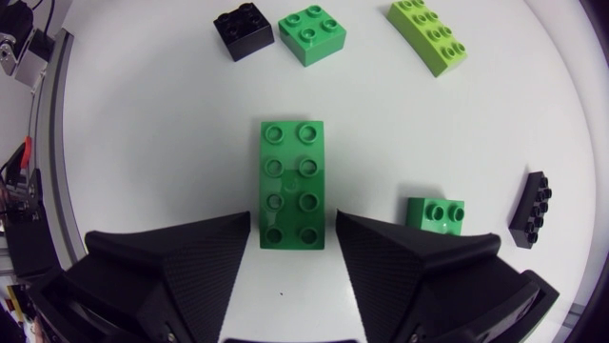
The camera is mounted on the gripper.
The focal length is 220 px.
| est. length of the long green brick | 6.2 cm |
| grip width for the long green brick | 3.1 cm |
